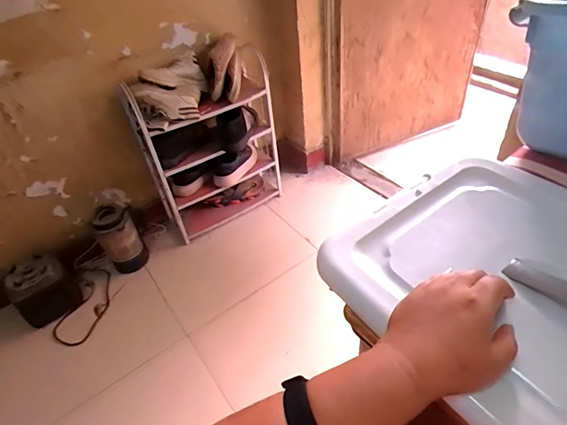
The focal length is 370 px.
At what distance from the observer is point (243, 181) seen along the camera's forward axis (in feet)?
5.261

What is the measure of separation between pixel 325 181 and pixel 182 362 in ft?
3.243

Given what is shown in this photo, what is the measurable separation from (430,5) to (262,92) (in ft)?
2.768

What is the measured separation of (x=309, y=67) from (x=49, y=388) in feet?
4.885

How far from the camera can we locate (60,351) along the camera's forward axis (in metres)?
1.241

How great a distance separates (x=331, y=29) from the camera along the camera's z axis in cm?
152.0

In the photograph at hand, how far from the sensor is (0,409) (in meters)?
1.120

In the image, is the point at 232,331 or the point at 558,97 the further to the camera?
the point at 232,331

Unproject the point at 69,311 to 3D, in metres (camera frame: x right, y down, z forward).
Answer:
(-0.743, 0.343, 1.299)

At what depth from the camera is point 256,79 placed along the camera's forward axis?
1.527 m

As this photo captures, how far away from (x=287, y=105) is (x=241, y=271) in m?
0.814

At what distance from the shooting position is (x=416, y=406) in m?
0.291

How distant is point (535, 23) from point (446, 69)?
148.4 cm

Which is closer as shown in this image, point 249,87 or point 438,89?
point 249,87

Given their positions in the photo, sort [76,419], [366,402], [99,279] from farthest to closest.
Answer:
[99,279]
[76,419]
[366,402]

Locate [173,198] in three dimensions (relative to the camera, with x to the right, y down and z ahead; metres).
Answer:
(-0.413, -0.053, 1.403)

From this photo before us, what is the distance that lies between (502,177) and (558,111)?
13.5cm

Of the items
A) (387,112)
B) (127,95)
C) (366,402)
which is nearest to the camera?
(366,402)

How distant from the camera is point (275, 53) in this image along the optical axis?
1.674 m

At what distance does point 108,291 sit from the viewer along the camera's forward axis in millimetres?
1355

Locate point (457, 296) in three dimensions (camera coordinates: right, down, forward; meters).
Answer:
(0.150, 0.073, 0.323)

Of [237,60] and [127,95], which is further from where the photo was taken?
[237,60]

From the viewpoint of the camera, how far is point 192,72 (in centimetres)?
137.6
